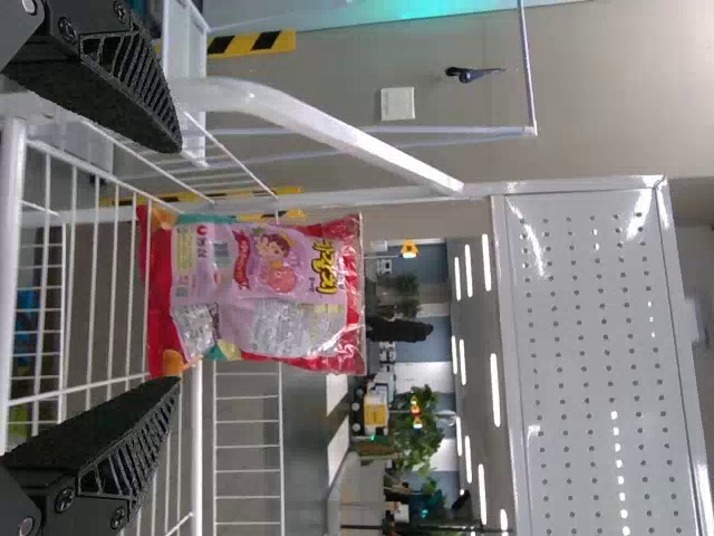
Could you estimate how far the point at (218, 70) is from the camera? 6 ft
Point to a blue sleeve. not in the image
